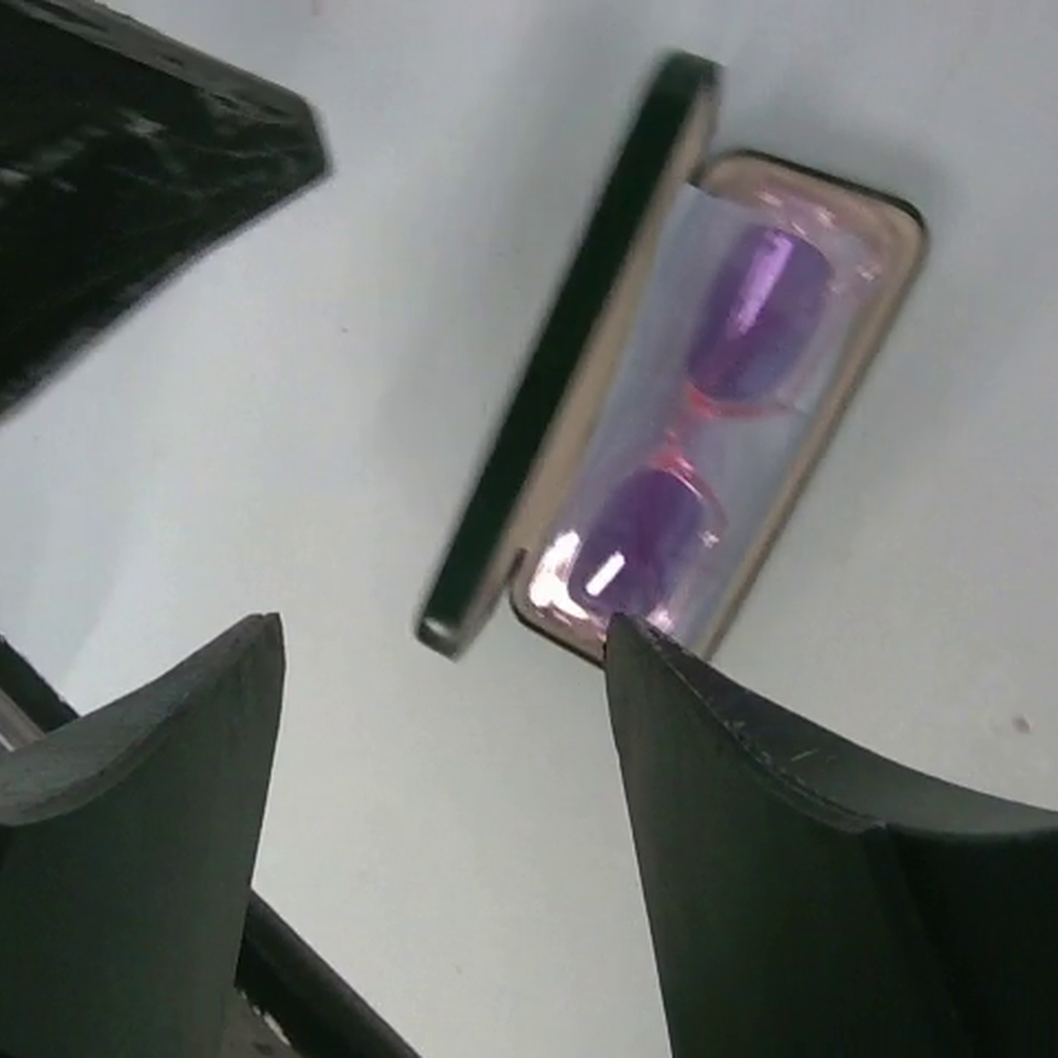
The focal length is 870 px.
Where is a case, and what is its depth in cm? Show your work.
Location: (735, 287)
Endpoints: (575, 649), (790, 163)
Size in pixels = sqrt((790 - 575)^2 + (649 - 163)^2) = 531 px
Actual size: about 16.0 cm
Distance = focal length * actual size / size in pixels = 870 * 16.0 / 531 = 26.2 cm
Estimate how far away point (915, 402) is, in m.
0.255
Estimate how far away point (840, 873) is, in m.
0.060
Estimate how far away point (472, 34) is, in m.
0.292
